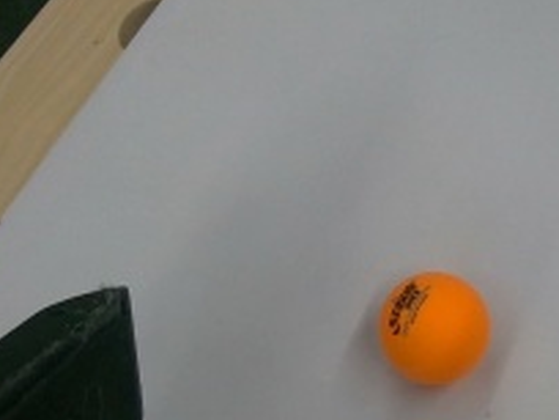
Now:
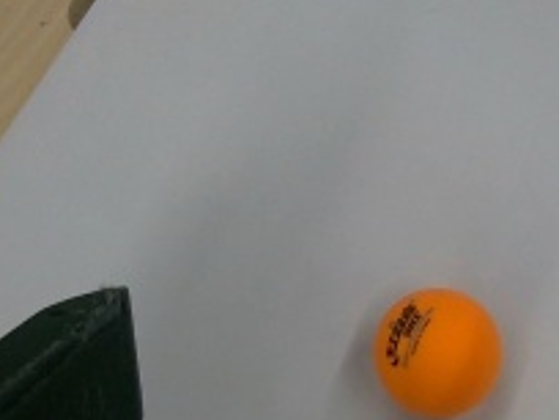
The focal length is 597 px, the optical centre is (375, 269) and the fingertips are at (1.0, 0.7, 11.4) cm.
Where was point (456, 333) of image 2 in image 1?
[450, 310]
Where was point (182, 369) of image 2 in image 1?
[202, 346]
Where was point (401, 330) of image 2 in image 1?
[402, 304]
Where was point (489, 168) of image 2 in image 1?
[490, 173]
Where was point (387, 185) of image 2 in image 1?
[397, 186]
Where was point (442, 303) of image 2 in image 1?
[439, 283]
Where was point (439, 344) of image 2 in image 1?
[435, 318]
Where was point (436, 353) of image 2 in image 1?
[431, 326]
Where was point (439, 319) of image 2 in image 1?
[436, 296]
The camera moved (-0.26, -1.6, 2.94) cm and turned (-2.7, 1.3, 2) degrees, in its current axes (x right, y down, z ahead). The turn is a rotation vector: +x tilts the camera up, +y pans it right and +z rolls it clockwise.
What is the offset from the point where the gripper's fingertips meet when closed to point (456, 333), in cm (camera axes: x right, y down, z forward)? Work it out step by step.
Match in image 1: (450, 310)
Lens distortion: small
With the camera's turn undone = (450, 310) rotated by (2.7, -1.3, -2) degrees = (437, 279)
Shift in y = 279 - 333 = -54 px
Pixels from centre = 279 - 269 = 10 px
Depth = (focal length * move down - pixels from centre * move ahead) / shift = (597 * (-1.6) - 10 * 2.94) / (-54) = (-955.2 - 29.4) / (-54) = -984.6 / (-54) = 18.2 cm
Right of the camera = (x - centre x) * depth / focal length = (456 - 375) * 18.2 / 597 = 2.5 cm
Down from the camera = (y - centre y) * depth / focal length = (333 - 269) * 18.2 / 597 = 2.0 cm
From the fingertips = (right, down, depth) - fingertips = (2.5, 2.0, 18.2) - (1.0, 0.7, 11.4) = (1.5, 1.3, 6.8) cm
If I closed now, would that point be between the fingertips? no
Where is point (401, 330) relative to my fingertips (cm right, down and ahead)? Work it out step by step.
Match in image 1: (402, 304)
Lens distortion: small
With the camera's turn undone = (402, 304) rotated by (2.7, -1.3, -2) degrees = (389, 275)
Shift in y = 275 - 330 = -55 px
Pixels from centre = 275 - 269 = 6 px
Depth = (focal length * move down - pixels from centre * move ahead) / shift = (597 * (-1.6) - 6 * 2.94) / (-55) = (-955.2 - 17.64) / (-55) = -972.84 / (-55) = 17.7 cm
Right of the camera = (x - centre x) * depth / focal length = (401 - 375) * 17.7 / 597 = 0.8 cm
Down from the camera = (y - centre y) * depth / focal length = (330 - 269) * 17.7 / 597 = 1.8 cm
From the fingertips = (right, down, depth) - fingertips = (0.8, 1.8, 17.7) - (1.0, 0.7, 11.4) = (-0.2, 1.1, 6.3) cm
If I closed now, would that point be between the fingertips? no
